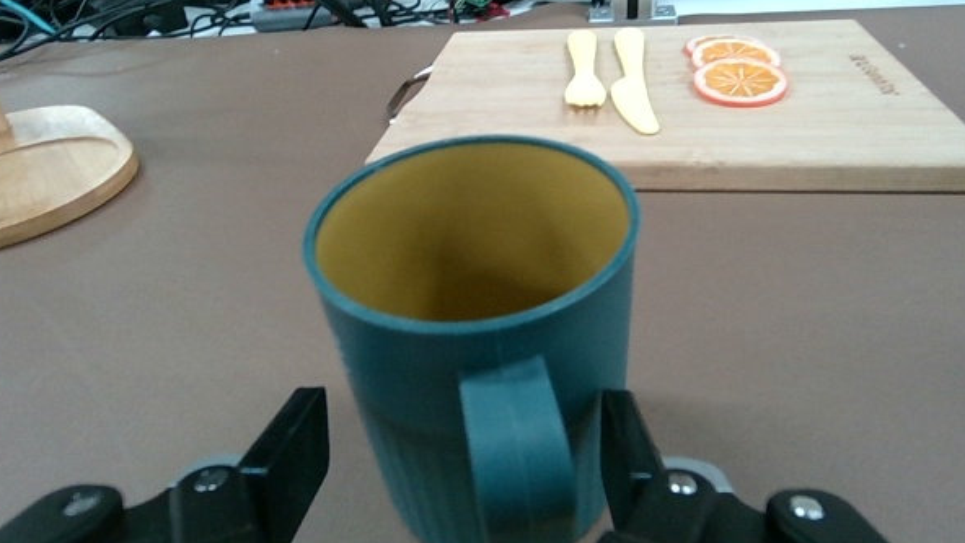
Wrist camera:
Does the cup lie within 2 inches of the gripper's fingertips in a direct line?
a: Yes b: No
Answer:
b: No
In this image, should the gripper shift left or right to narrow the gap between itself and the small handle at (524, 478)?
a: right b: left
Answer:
a: right
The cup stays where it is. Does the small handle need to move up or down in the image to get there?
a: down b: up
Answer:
b: up
